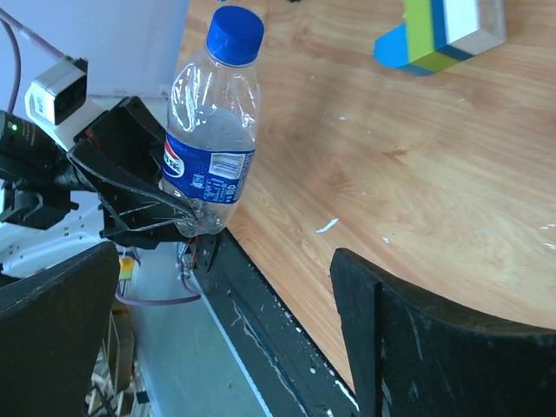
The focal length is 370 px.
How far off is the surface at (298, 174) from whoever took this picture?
Approx. 419 mm.
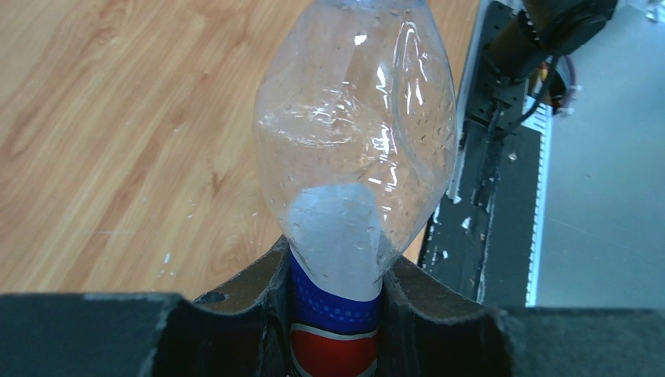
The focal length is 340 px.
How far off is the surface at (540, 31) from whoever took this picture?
Approx. 336 mm.
